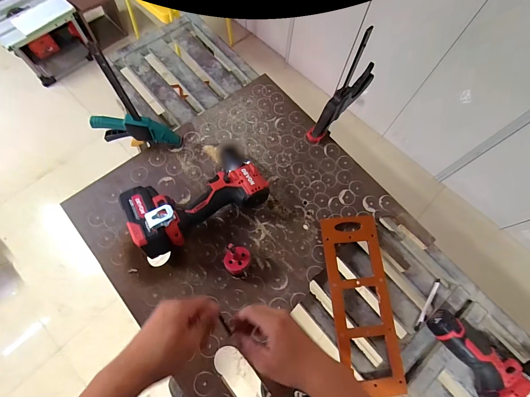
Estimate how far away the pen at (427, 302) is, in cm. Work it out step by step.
Edges: (439, 278), (416, 331)
Physical size parallel to the image plane ≈ 11.3 cm
Size in pixels = √((439 - 416)² + (331 - 278)²) = 58 px
Focal length ≈ 290 px
Depth = focal length × physical size / size in pixels = 290 × 11.3 / 58 = 56.5 cm
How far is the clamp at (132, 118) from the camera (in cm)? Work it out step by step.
Edges: (88, 43), (181, 147)
Physical size parallel to the image plane ≈ 24.4 cm
Size in pixels = √((181 - 88)² + (147 - 43)²) = 140 px
Depth = focal length × physical size / size in pixels = 290 × 24.4 / 140 = 50.5 cm
